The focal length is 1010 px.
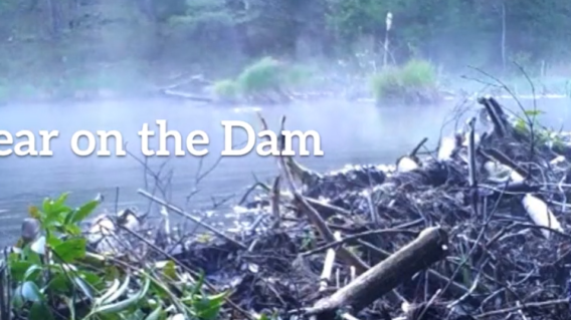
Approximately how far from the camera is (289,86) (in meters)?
8.15

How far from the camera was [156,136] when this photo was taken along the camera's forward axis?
714 cm

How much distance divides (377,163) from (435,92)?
1453mm

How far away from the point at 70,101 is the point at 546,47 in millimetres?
3754

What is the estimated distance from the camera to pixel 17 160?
7.09m

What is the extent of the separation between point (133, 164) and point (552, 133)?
345 cm

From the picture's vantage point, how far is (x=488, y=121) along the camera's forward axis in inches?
240

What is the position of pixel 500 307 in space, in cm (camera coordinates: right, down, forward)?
(65, 45, 300)

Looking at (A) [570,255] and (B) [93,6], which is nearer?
(A) [570,255]

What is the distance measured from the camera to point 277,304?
336 centimetres

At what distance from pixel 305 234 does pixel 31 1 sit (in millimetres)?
4184

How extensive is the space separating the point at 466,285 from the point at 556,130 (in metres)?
2.93

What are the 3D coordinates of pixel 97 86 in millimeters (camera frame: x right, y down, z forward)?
(-1373, -536, 7610)

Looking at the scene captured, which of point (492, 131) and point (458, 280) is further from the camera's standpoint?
point (492, 131)

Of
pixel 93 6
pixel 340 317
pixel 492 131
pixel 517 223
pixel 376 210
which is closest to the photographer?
pixel 340 317

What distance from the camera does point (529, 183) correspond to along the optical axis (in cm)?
402

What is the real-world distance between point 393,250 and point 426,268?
0.81 metres

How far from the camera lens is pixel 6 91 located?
7297 millimetres

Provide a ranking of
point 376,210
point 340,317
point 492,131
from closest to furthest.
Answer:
1. point 340,317
2. point 376,210
3. point 492,131

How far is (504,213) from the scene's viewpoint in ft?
12.9

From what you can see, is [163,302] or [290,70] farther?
[290,70]

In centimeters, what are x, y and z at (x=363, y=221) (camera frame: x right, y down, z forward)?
(30, 24, 391)

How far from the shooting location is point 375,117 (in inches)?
326
